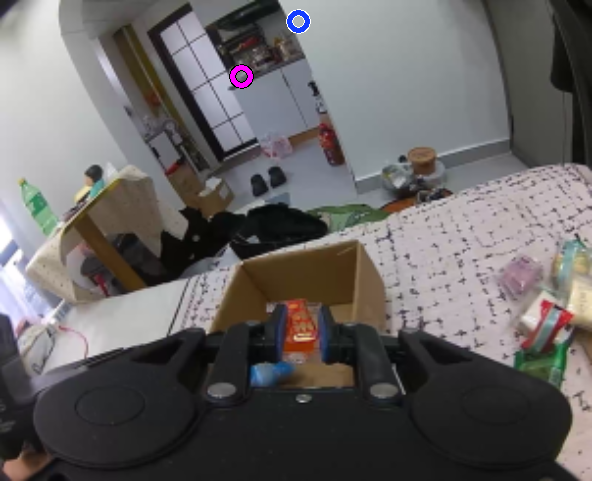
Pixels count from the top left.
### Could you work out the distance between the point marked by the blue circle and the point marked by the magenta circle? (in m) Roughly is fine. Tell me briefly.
Somewhere around 1.44 metres.

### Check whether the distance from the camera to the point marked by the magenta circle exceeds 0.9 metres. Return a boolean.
true

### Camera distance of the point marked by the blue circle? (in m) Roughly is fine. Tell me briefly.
0.91 metres from the camera.

